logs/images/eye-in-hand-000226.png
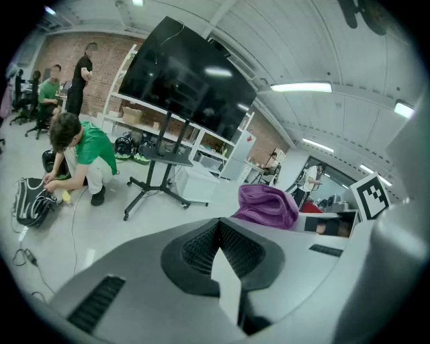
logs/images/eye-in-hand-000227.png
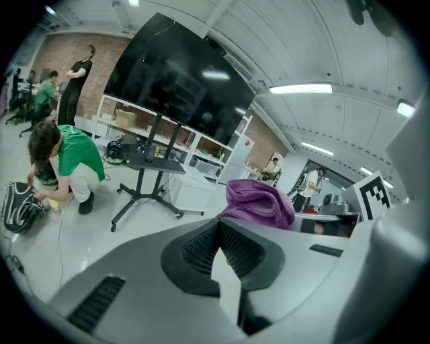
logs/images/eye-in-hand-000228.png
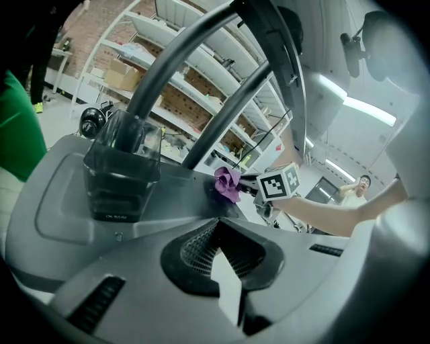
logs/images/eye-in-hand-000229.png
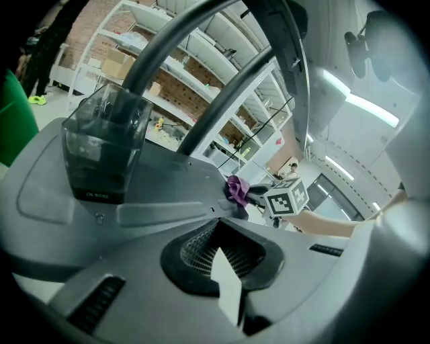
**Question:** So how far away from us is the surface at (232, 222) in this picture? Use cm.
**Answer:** 9

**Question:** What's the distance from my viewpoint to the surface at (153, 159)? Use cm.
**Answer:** 19

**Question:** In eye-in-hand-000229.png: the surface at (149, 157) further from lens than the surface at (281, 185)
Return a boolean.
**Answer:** False

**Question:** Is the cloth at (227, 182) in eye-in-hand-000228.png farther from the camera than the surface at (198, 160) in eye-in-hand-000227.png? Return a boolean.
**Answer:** False

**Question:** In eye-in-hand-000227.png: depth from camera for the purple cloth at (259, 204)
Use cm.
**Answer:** 12

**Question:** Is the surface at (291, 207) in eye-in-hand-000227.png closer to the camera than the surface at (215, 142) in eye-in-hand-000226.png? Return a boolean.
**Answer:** True

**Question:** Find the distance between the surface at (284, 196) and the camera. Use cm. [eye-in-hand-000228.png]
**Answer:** 19

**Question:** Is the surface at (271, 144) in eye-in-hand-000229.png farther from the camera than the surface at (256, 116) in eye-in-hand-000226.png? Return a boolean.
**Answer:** False

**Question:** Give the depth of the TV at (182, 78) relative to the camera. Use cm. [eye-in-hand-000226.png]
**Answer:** 64

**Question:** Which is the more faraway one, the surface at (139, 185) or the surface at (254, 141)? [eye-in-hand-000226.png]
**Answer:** surface at (254, 141)

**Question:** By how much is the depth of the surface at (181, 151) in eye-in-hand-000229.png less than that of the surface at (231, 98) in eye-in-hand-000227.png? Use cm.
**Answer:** 59

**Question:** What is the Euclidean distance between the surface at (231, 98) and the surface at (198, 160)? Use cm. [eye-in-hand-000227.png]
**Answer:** 156

